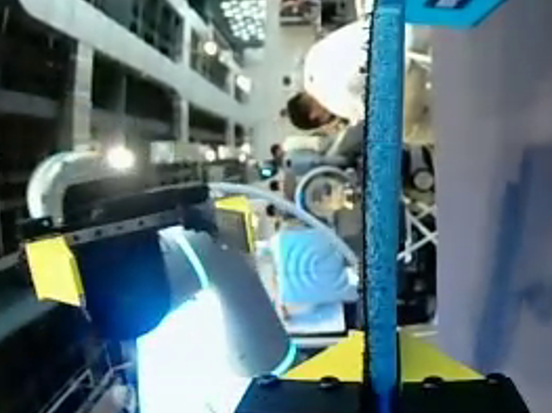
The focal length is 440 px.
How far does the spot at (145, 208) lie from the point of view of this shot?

It's about 26.9 centimetres away.

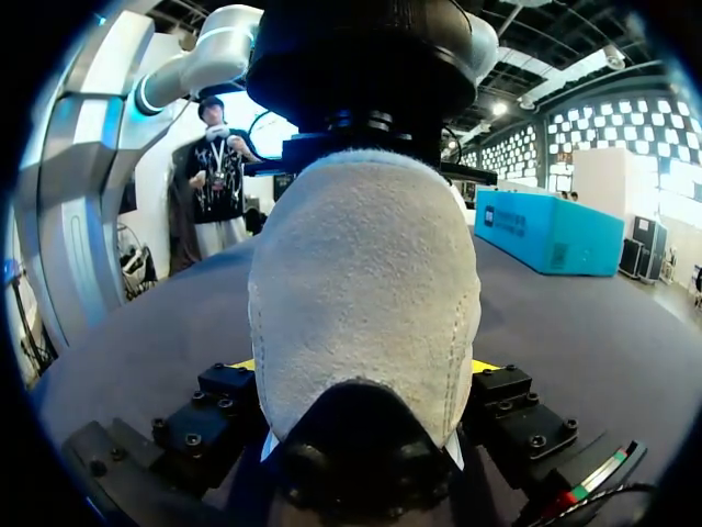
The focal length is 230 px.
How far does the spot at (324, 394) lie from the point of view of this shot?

It's about 4.9 centimetres away.

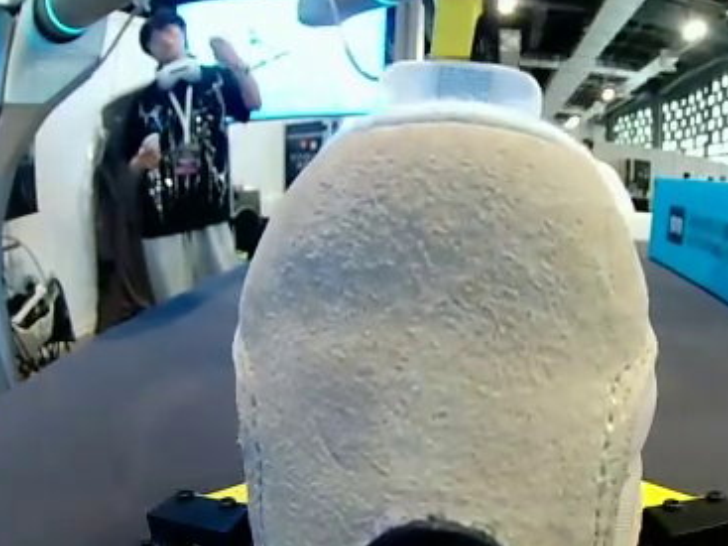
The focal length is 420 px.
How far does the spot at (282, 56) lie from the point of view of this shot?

It's about 177.2 centimetres away.

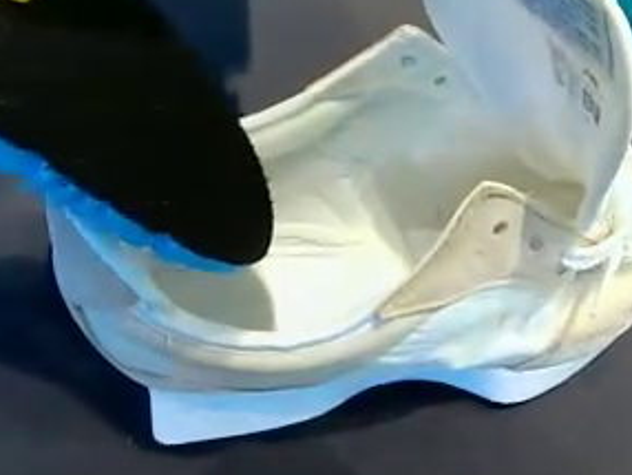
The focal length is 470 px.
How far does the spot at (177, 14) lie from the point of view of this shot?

It's about 35.0 centimetres away.

